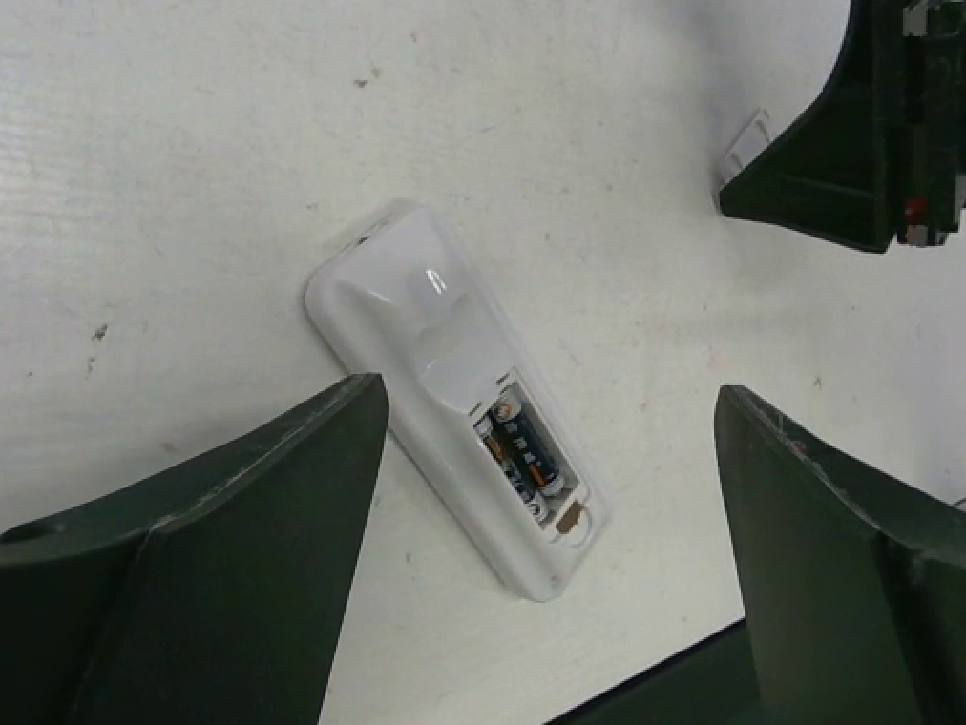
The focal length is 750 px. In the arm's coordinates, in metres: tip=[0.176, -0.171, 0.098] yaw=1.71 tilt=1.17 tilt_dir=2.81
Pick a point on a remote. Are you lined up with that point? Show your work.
Remote: at (424, 323)
Going straight down, the gripper lands at: (332, 387)
Gap right in the picture ≈ 0.015 m
Gap up in the picture ≈ 0.018 m
Picture right, in the arm's axes = (cos(yaw), sin(yaw)) = (cos(1.71), sin(1.71)) = (-0.139, 0.990)
Picture up, in the arm's axes = (-sin(yaw), cos(yaw)) = (-0.990, -0.139)
Move = gap right × picture right + gap up × picture up = 0.015 × (-0.139, 0.990) + 0.018 × (-0.990, -0.139) = (-0.020, 0.012) m
Target = tip + move = (0.176, -0.171) + (-0.020, 0.012) = (0.156, -0.159) m
Length of the move = √((-0.020)² + 0.012²) = 0.023 m
Lined up (within 0.02 m)? 0.023 ≥ 0.02, so no
